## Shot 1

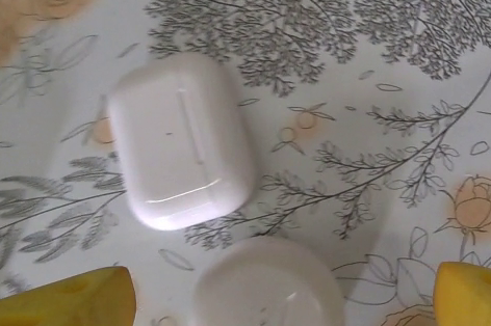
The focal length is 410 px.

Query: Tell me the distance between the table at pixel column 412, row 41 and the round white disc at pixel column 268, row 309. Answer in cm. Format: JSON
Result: {"value_cm": 10.9}
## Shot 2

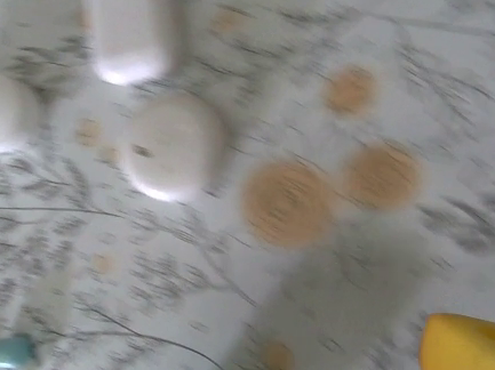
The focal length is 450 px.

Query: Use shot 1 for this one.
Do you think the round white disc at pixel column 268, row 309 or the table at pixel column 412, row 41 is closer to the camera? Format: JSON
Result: {"value": "round white disc"}
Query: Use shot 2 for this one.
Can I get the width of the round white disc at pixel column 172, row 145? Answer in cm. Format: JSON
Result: {"value_cm": 4.6}
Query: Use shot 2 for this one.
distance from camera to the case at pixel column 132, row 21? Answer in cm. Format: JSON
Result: {"value_cm": 20.4}
